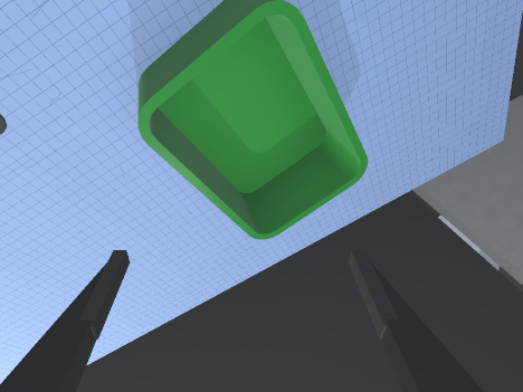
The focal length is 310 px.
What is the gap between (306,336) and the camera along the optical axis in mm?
625

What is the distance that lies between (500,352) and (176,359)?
61.5cm

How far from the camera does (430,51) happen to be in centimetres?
27.1

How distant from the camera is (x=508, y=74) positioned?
0.315m

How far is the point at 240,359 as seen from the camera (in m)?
0.646

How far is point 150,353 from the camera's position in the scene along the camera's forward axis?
2.428ft

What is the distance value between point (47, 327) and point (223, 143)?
30.1cm

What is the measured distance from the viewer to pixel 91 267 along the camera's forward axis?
30.1 cm

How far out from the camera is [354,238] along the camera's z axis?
72.4 cm

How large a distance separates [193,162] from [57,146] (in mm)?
105

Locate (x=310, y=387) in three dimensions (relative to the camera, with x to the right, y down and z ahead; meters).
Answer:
(0.087, 0.348, 0.566)

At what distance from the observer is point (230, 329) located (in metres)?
0.699

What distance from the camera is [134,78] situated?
8.19 inches

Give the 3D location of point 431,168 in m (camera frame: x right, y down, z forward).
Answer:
(0.195, -0.032, 0.367)

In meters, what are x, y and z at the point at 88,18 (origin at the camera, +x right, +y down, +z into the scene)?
(-0.106, -0.109, 0.179)

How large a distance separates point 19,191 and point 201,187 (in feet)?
0.501
